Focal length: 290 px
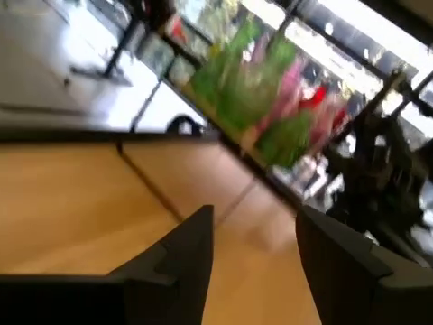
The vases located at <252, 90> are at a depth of 39.1 centimetres.
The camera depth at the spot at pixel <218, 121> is 41.0 centimetres.
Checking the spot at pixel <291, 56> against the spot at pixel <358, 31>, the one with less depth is the spot at pixel <291, 56>.
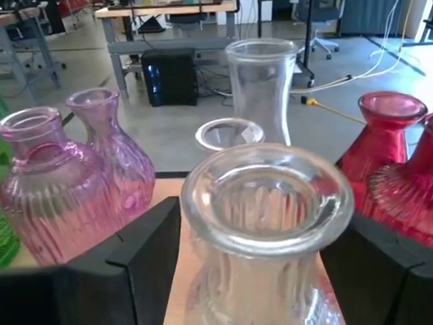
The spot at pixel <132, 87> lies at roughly 336.4 centimetres from the camera.
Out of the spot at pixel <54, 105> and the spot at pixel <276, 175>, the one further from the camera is the spot at pixel <54, 105>.
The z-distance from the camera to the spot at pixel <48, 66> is 334.3 centimetres.
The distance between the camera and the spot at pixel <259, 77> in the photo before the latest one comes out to 39.1 centimetres.
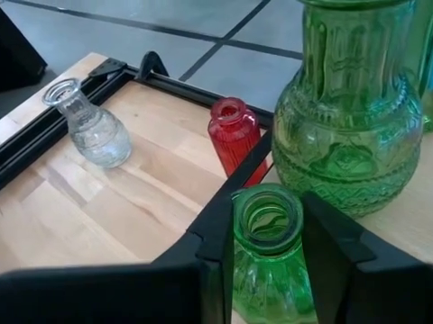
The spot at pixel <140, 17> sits 267.6 centimetres from the camera.
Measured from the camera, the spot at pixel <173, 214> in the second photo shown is 9.4 centimetres away.
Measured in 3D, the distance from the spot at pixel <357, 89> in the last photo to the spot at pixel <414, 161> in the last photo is 5.9 centimetres.
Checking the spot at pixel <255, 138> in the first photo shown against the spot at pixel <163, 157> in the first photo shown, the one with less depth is the spot at pixel <255, 138> in the first photo shown.
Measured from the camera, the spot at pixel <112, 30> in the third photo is 264.2 centimetres away.
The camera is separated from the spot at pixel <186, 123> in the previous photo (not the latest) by 262.1 centimetres.
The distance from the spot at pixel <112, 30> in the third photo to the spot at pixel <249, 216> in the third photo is 294.4 centimetres.
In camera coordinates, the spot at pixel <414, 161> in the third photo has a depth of 14.3 centimetres.
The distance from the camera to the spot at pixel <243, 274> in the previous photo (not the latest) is 8.8 centimetres.
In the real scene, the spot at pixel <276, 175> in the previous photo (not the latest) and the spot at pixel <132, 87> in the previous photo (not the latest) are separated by 350.9 centimetres, point to point.
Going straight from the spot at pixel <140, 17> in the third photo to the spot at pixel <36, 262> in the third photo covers 273.4 centimetres.
